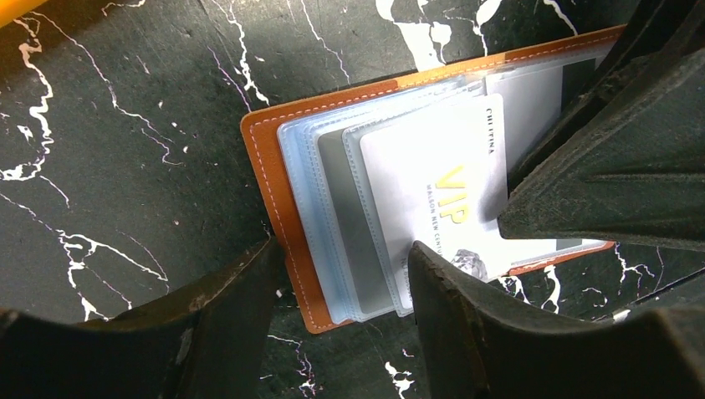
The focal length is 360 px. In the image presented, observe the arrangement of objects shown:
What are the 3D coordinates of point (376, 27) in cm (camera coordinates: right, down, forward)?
(0.8, -6.0, 12.6)

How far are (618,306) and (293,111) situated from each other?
219mm

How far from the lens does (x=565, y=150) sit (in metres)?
0.119

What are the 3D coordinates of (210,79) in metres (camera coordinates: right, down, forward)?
(-0.048, -0.041, 0.121)

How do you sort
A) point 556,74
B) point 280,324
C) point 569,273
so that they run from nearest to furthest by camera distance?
point 556,74, point 280,324, point 569,273

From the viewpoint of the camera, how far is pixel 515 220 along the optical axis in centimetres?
13.5

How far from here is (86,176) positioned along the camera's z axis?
124 mm

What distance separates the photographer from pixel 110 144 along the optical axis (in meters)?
0.122

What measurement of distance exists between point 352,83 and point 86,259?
0.121 m

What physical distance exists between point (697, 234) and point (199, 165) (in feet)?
0.534

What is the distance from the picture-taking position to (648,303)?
8.67 inches

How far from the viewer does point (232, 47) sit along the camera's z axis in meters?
0.119

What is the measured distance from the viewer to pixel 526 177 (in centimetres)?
13.4

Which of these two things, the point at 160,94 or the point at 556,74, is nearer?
the point at 160,94

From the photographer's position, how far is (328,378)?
18.6 cm

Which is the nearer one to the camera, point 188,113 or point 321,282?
point 188,113

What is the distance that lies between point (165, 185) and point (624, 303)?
0.254 m

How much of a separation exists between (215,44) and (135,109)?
3.5 centimetres

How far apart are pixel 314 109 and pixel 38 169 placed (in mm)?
96

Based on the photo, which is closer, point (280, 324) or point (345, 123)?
point (345, 123)

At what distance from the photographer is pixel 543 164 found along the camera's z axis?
127 millimetres

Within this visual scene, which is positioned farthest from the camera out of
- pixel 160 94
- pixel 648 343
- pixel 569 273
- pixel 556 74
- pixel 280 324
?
pixel 569 273

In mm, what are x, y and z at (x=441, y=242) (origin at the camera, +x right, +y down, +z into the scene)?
(37, 18, 152)
